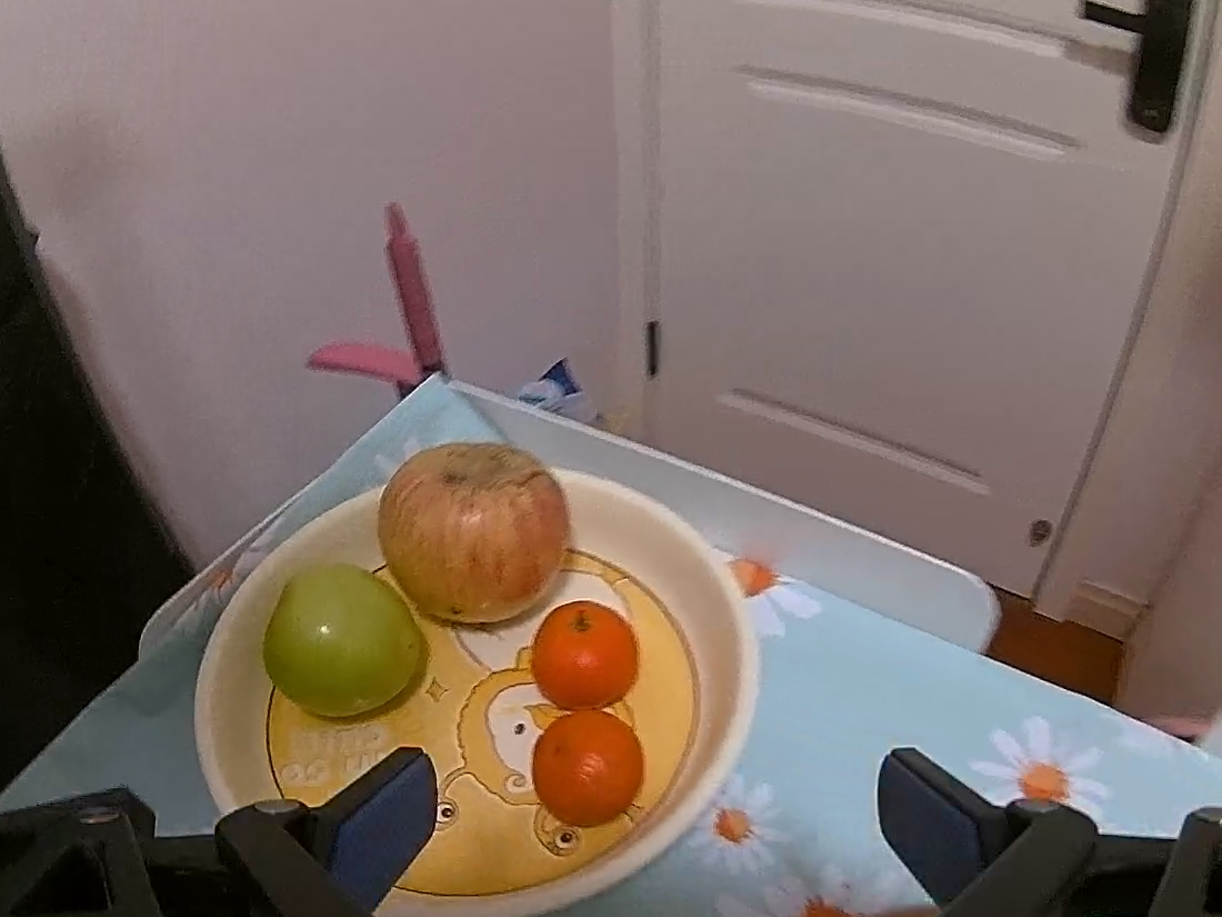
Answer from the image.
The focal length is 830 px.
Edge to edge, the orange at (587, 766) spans 3.5 cm.
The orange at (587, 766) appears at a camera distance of 24.8 cm.
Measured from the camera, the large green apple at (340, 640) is 26.6 cm away.
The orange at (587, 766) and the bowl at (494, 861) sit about 4.7 cm from each other.
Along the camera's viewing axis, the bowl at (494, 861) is 25.5 cm out.
